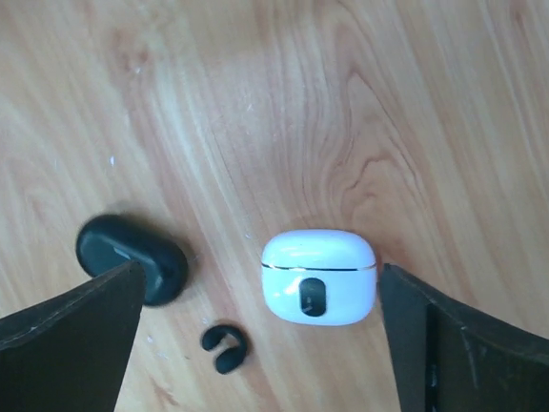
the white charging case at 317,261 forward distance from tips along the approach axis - 0.024 metres
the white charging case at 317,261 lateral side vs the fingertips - Right
